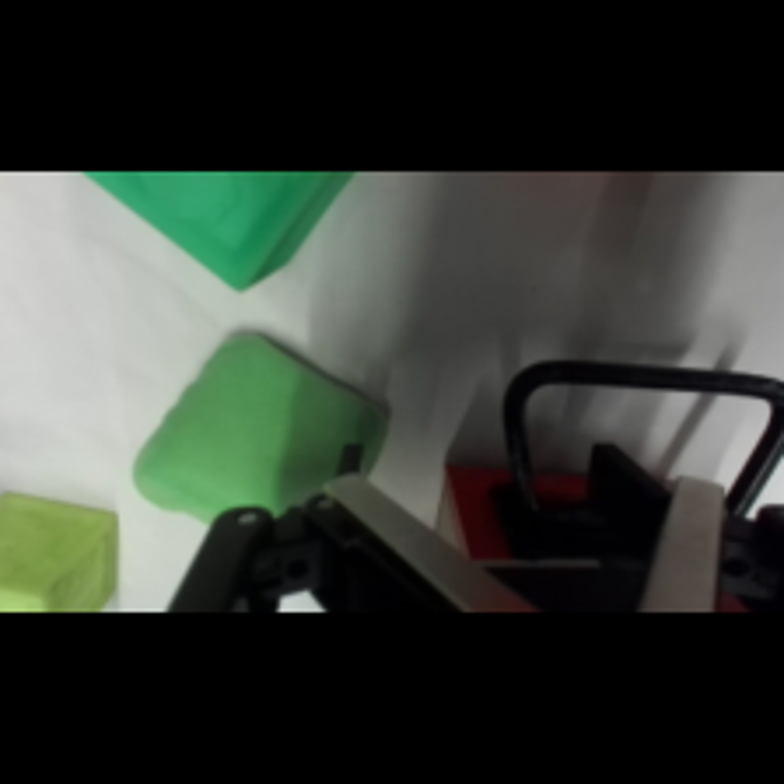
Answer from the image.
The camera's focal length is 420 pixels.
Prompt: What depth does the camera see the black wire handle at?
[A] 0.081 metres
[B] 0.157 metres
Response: B

